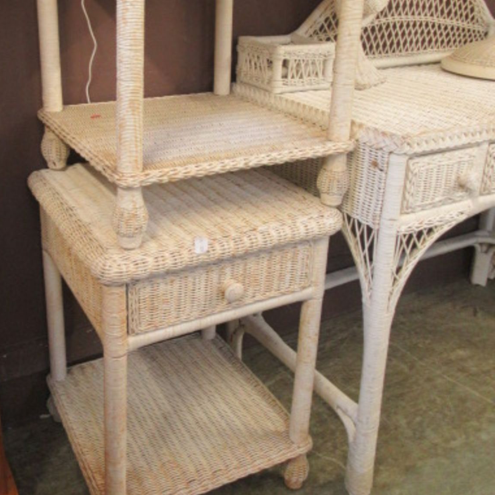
What's the depth of the wicker basket in this frame? Round it. Answer: 1.6m
Which is more close to camera, the wicker table leg at pixel (131, 20) or the spot at (29, 340)? Answer: the wicker table leg at pixel (131, 20)
Would you say the spot at (146, 442) lies more than 0.8m from where the camera is? Answer: yes
Please report the distance between the lens and the spot at (260, 239). Round it. Answer: 1.3m
So how far away from us is the spot at (323, 148) in this picture? Round it. Answer: 1.3m
Say how far the wicker basket at pixel (284, 63) is from the spot at (29, 340). Round it. Answer: 0.7m
